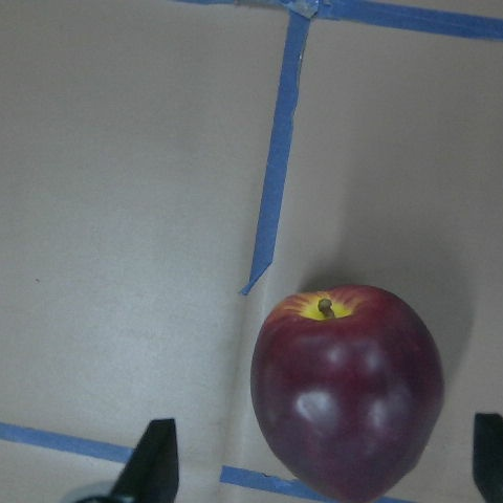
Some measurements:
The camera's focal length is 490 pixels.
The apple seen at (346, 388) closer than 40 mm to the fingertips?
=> Yes
